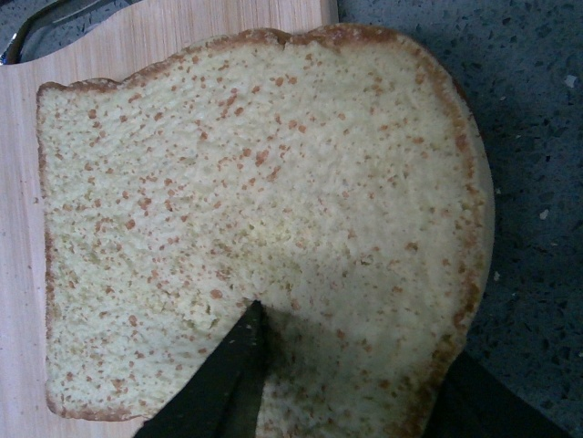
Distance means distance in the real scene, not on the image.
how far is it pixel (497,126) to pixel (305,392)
Around 0.092 meters.

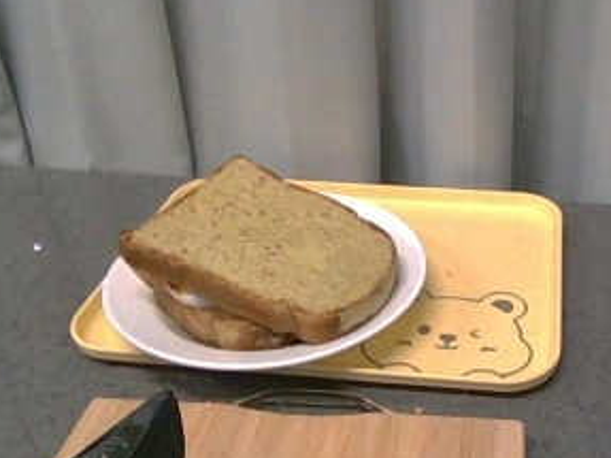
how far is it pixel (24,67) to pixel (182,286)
Around 0.340 meters.

